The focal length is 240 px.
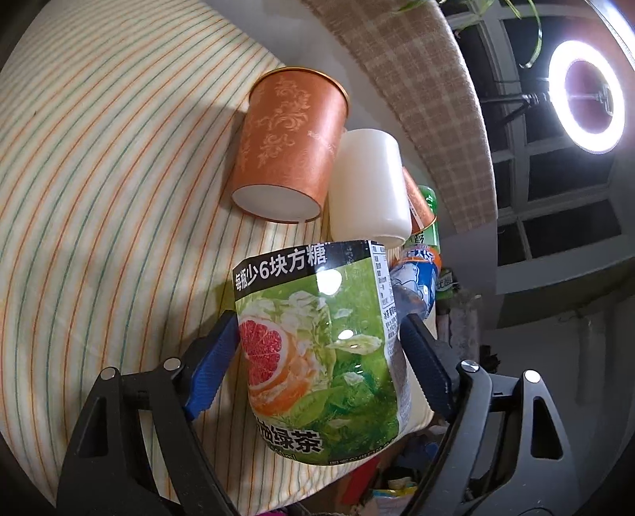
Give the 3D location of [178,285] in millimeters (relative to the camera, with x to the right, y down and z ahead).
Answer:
(-69, 17, 106)

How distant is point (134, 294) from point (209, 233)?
0.054m

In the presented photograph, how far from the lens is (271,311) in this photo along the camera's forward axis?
0.086 m

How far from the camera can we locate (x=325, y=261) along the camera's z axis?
0.088 meters

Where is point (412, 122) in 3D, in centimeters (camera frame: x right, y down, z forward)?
(14.3, -19.5, 31.4)

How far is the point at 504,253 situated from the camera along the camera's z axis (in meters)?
1.609

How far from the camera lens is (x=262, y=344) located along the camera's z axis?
0.086 meters

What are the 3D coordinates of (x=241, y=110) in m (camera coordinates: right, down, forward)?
(-0.058, -0.107, 0.157)

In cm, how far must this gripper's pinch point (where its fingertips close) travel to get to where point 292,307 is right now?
5.0

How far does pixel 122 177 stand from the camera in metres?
0.087

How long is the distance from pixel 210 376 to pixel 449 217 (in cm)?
59.2

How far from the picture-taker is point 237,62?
159mm

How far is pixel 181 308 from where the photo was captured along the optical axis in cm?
10.4

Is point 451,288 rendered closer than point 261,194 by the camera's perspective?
No

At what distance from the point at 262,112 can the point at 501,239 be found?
223.3 centimetres

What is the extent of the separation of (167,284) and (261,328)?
0.180 ft

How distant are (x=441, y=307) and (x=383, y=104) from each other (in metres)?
0.801

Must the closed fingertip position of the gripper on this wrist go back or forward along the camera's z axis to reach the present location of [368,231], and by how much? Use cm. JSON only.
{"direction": "forward", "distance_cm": 4.9}

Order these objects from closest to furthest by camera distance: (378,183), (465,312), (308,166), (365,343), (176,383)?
1. (176,383)
2. (365,343)
3. (308,166)
4. (378,183)
5. (465,312)

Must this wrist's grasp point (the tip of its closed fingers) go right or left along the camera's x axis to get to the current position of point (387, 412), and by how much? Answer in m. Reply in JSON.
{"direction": "right", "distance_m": 0.029}

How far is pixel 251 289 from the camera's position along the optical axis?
9.2 cm

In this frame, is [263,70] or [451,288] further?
[451,288]

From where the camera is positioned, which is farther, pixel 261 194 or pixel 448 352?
pixel 261 194

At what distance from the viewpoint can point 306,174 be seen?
0.117m

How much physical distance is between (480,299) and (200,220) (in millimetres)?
1187

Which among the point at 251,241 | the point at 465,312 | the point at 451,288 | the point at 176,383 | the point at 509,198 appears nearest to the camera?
the point at 176,383

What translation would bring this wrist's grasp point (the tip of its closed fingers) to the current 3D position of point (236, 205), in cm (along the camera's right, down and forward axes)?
(-5.0, -6.3, 1.3)
